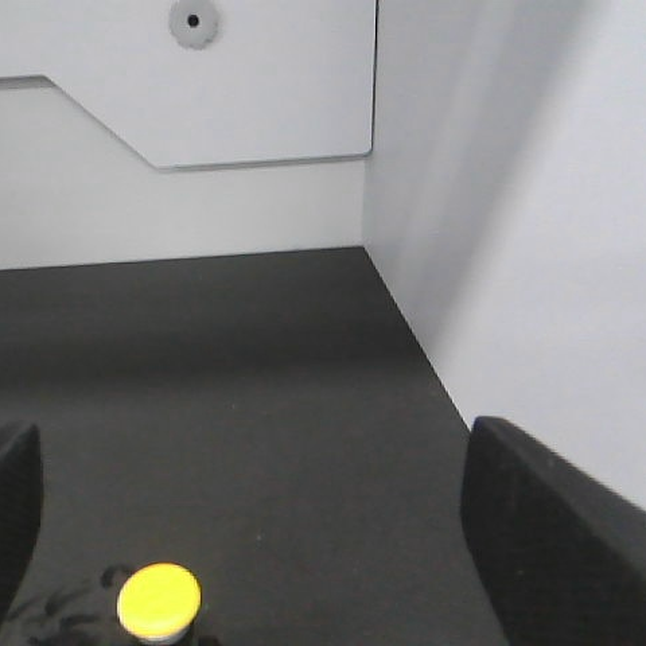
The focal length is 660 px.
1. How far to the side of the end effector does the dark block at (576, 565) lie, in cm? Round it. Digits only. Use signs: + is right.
4
